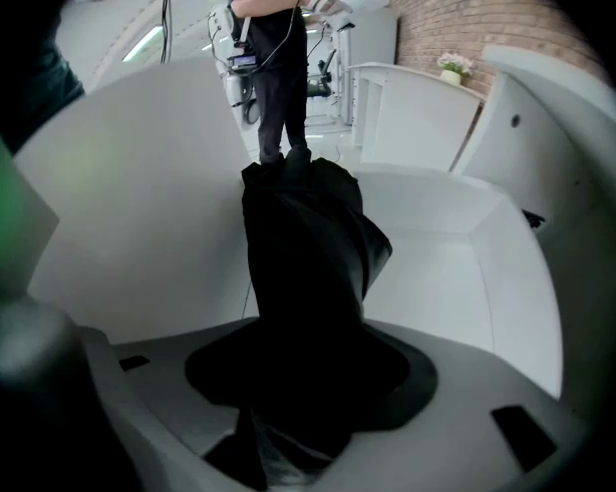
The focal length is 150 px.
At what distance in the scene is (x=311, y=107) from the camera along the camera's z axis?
1.444 meters

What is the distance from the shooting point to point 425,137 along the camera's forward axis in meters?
0.464

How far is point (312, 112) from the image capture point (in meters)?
1.483

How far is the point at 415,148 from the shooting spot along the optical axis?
0.521 m

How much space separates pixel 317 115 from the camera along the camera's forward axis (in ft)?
4.824

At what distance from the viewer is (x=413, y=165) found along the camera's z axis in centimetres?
59.2

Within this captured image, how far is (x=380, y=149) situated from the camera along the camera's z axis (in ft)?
1.881

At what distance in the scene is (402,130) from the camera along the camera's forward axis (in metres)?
0.472

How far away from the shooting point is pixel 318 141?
1176 mm
